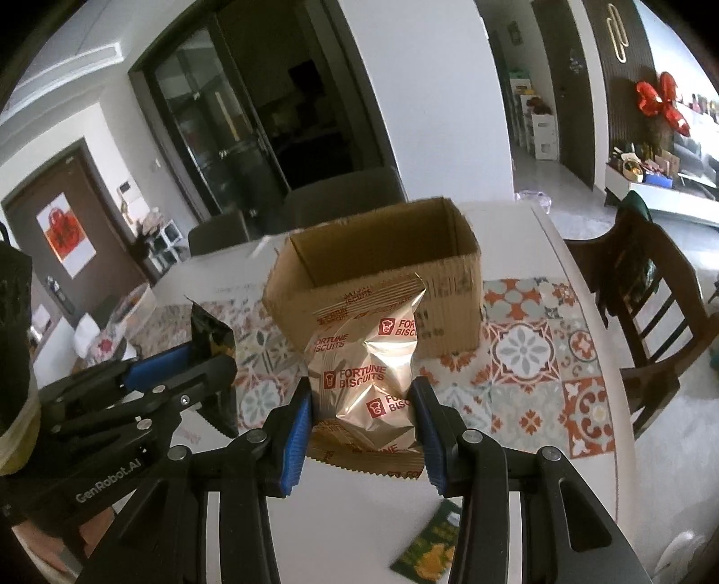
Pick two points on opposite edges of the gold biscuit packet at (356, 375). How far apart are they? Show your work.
Actual size: about 4.0 cm
Edges: (309, 375), (411, 376)
Apparent size = sqrt((411 - 309)^2 + (376 - 375)^2) = 102 px
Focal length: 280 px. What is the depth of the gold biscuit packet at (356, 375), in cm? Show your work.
Depth = focal length * actual size / apparent size = 280 * 4.0 / 102 = 11.0 cm
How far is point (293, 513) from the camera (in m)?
0.24
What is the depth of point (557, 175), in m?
2.13
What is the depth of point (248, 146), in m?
1.42
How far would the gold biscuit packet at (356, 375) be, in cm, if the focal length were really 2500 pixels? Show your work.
Depth = focal length * actual size / apparent size = 2500 * 4.0 / 102 = 98.0 cm
